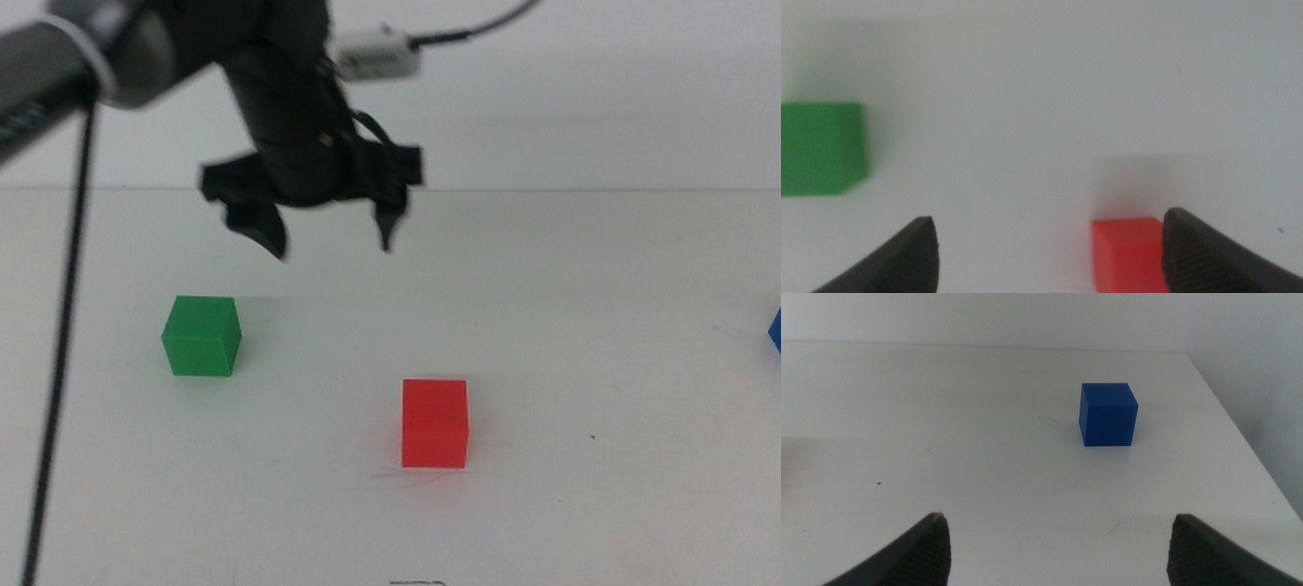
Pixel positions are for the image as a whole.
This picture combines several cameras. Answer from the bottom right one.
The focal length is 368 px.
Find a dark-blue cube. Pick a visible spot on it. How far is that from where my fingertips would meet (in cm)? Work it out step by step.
Where the fingertips would meet: at (1059, 540), depth: about 11.9 cm
Dark-blue cube: at (1108, 413), depth: about 37.5 cm
Ahead = object depth - fingertip depth = 37.5 - 11.9 = 25.6 cm
Right of the fingertips: about 6.6 cm
Down from the fingertips: about -6.0 cm
Distance = sqrt(ahead^2 + right^2 + down^2) = sqrt(25.6^2 + 6.6^2 + (-6.0)^2) = 27.1 cm
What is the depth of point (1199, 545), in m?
0.098
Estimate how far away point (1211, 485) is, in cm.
35.0
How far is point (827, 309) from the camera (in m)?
0.612
